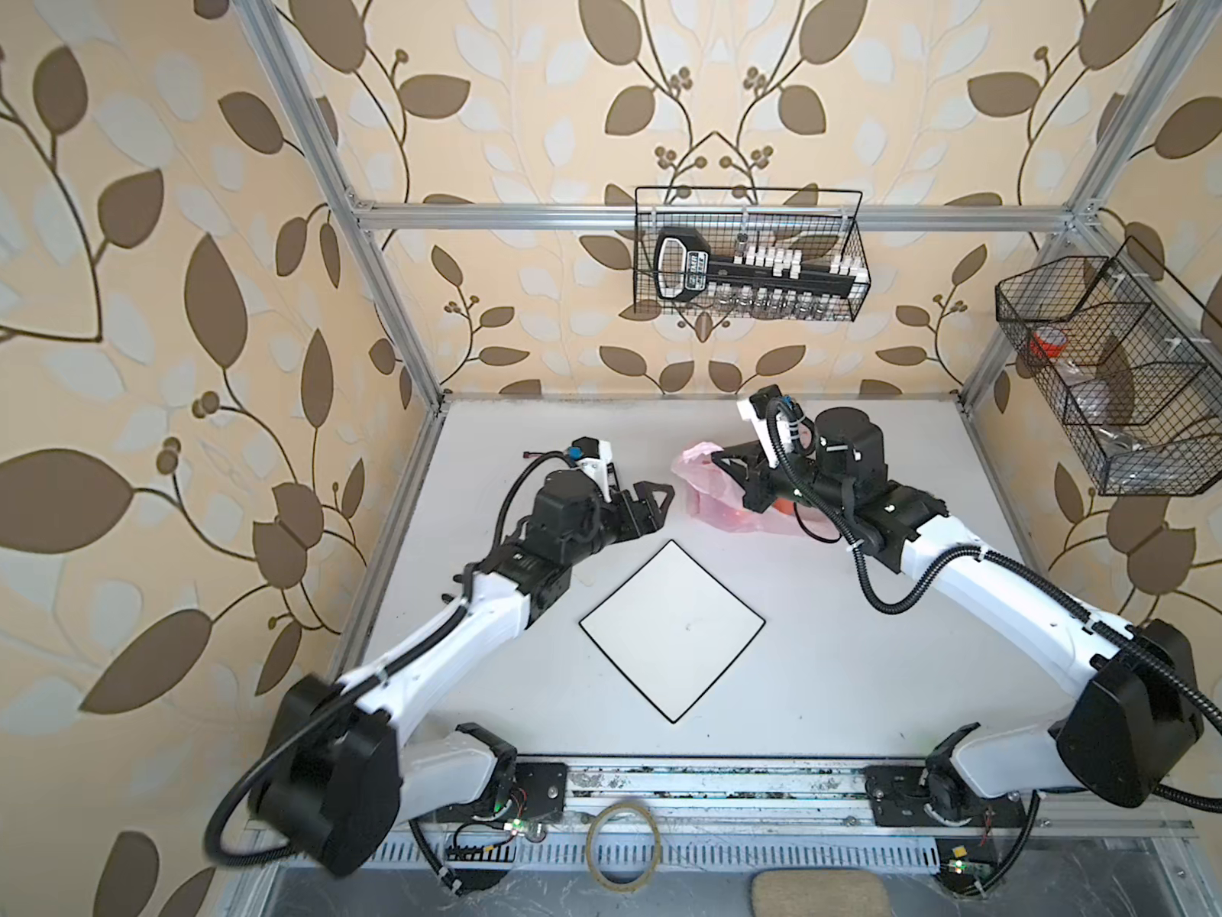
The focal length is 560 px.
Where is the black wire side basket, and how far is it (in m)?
(1155, 396), 0.743 m
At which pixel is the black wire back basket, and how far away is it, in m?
(709, 254), 0.840 m
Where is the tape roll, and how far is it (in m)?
(601, 815), 0.704 m
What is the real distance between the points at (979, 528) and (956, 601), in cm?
56.5
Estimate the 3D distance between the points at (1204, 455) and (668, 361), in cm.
87.3
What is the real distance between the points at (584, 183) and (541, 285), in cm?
21.2
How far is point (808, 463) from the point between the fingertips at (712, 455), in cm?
14.2
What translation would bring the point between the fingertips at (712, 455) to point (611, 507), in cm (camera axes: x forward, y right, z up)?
-3.1, -13.4, -6.7
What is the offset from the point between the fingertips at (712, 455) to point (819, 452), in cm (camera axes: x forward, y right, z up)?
-15.4, 10.3, 0.3
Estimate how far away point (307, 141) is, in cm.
83.5
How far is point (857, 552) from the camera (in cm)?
57.5
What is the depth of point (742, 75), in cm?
79.4
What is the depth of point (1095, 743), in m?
0.435
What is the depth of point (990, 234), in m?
0.978
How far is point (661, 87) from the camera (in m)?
0.808
